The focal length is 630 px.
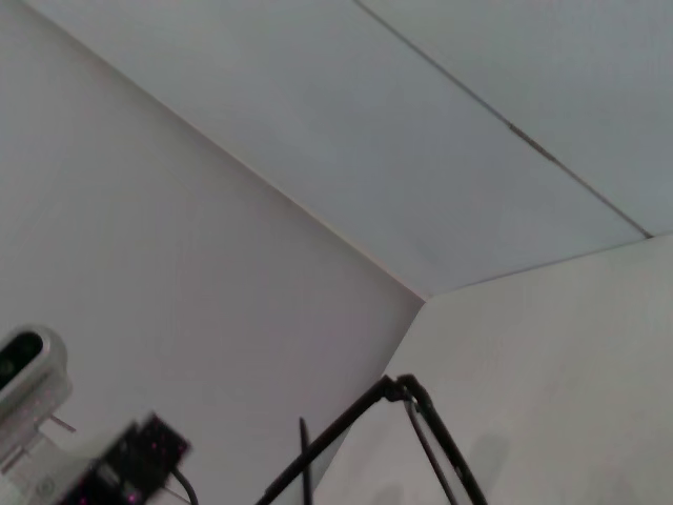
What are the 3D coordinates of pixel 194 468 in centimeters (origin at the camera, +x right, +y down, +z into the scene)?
(-17.8, 25.6, 76.5)

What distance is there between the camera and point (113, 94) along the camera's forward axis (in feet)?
2.507

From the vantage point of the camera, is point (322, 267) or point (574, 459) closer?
point (574, 459)

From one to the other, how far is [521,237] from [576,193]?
9.7cm

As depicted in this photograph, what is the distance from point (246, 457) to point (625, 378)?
1.573ft

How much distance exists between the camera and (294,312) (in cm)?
83.6

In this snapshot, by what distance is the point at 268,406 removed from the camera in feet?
2.640

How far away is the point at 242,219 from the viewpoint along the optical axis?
83.2cm

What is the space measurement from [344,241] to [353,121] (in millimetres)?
310

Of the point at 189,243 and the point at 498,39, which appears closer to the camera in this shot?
the point at 498,39

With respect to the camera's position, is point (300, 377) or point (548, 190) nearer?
point (548, 190)

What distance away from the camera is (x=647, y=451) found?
1.330 feet

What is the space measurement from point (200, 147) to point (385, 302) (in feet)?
1.055

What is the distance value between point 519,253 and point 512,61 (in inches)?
10.02

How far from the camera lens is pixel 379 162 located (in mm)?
624

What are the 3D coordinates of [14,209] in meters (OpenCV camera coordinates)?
(-0.366, -0.049, 0.715)

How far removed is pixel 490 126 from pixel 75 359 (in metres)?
0.532

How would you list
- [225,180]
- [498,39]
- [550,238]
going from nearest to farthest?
1. [498,39]
2. [550,238]
3. [225,180]

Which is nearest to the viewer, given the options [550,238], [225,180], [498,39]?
[498,39]

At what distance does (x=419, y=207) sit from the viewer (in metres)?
0.664

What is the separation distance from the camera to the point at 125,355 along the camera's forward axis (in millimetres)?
759

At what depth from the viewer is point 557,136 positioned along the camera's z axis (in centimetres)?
48.3

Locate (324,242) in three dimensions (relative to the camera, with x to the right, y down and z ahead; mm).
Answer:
(-26, -16, 866)
